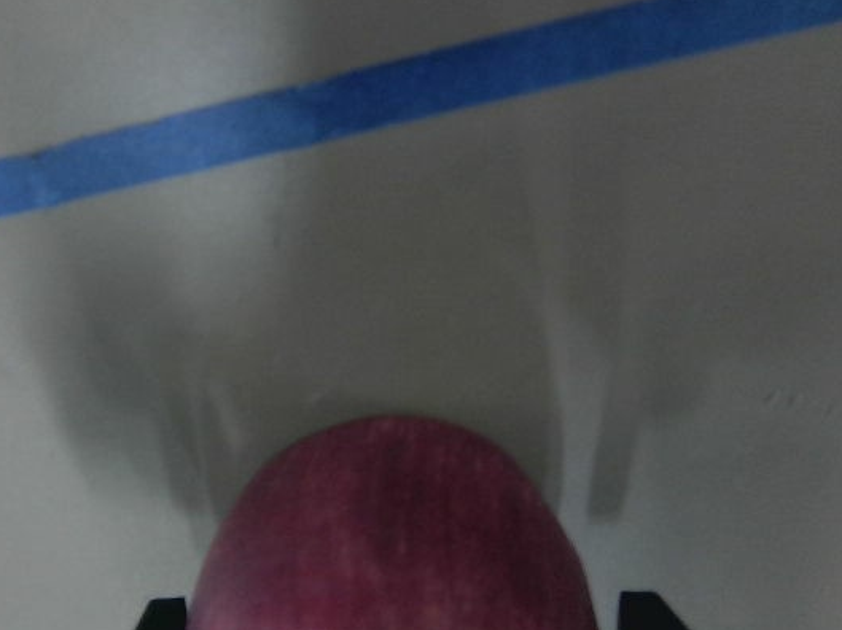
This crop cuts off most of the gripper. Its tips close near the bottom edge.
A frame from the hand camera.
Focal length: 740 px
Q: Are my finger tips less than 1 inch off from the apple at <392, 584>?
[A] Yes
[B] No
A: B
